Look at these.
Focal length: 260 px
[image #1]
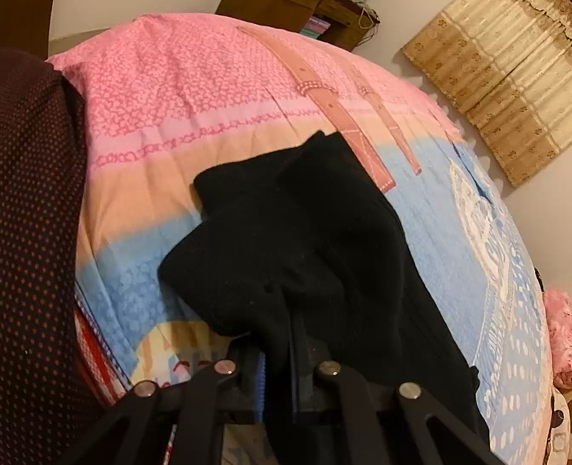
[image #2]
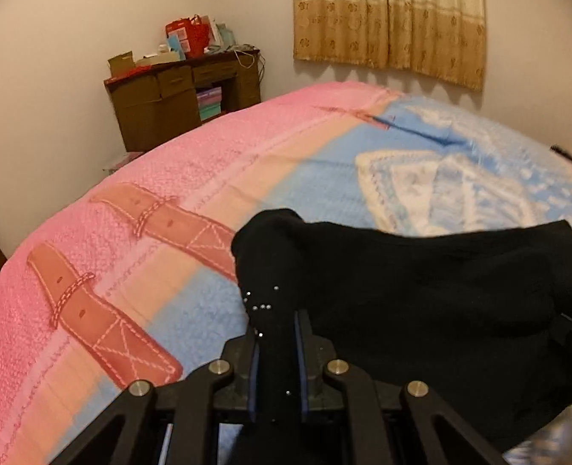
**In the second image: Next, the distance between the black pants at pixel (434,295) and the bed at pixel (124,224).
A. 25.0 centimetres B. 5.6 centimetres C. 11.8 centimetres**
A. 25.0 centimetres

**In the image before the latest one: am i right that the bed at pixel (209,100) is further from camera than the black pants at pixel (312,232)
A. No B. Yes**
B. Yes

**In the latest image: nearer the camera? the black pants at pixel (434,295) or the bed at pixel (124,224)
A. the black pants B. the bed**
A. the black pants

